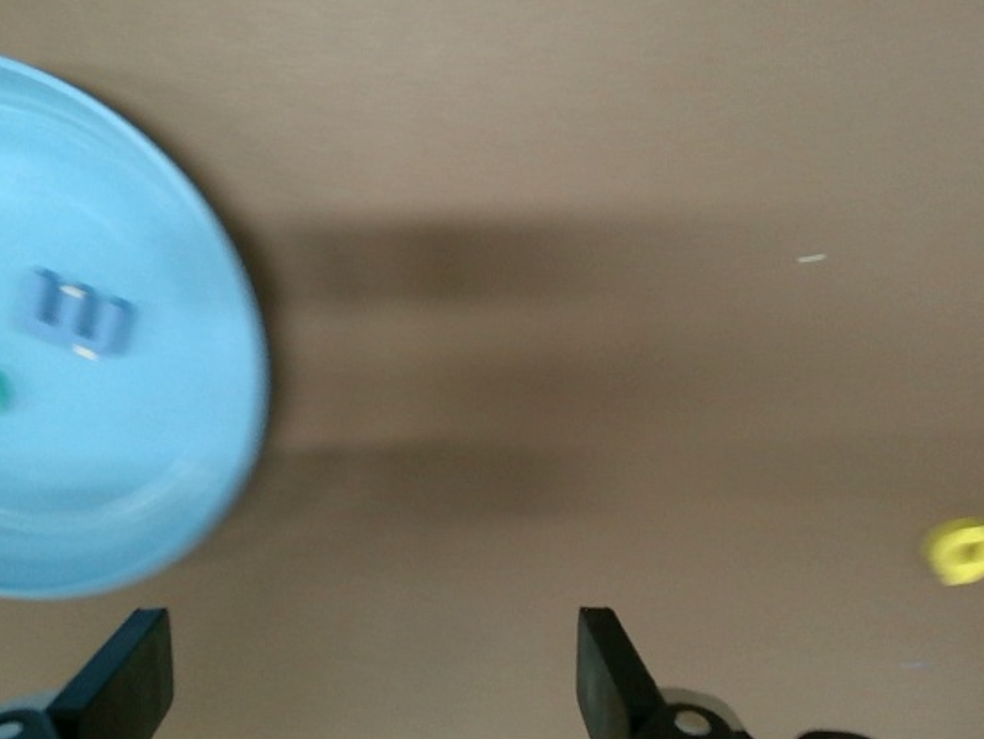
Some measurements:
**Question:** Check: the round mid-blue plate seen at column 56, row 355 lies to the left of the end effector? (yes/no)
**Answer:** Yes.

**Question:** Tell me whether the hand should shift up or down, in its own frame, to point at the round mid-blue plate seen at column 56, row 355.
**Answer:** Up.

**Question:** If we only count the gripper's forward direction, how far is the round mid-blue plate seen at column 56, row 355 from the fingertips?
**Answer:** Around 9.7cm.

